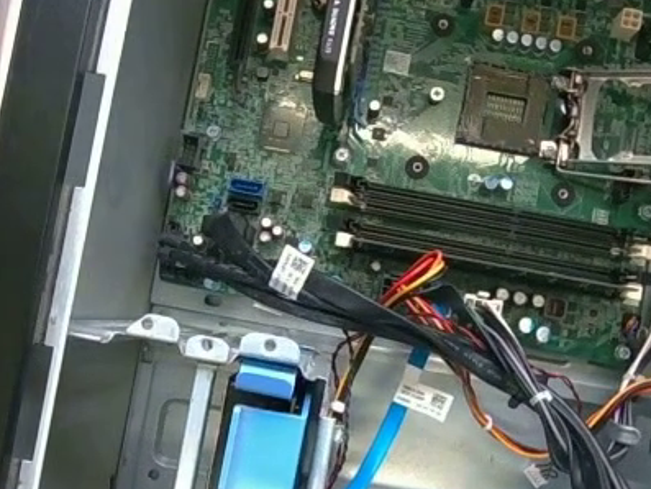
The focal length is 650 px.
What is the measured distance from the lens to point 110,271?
261 mm

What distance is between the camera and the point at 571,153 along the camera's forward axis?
330 mm

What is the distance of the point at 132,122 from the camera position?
0.850 feet

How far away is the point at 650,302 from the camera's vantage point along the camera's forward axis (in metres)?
0.327

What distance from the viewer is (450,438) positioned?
1.099ft

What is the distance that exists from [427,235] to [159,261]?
0.131m

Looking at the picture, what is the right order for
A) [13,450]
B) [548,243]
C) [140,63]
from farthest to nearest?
1. [548,243]
2. [140,63]
3. [13,450]

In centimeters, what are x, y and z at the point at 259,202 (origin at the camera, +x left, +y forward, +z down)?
(3.2, 32.8, -2.0)

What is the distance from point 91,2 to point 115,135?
0.068 meters

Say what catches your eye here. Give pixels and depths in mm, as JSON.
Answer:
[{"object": "green board", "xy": [420, 120], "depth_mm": 337}]

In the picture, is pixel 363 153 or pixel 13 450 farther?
pixel 363 153

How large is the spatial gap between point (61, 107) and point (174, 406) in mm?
200

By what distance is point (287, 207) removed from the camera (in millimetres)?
332

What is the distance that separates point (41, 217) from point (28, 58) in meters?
0.043

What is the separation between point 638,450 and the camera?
285mm

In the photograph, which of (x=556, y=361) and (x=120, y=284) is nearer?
(x=120, y=284)

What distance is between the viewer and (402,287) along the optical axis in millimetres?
265

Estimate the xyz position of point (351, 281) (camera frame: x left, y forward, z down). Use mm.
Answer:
(-13, 327, 19)
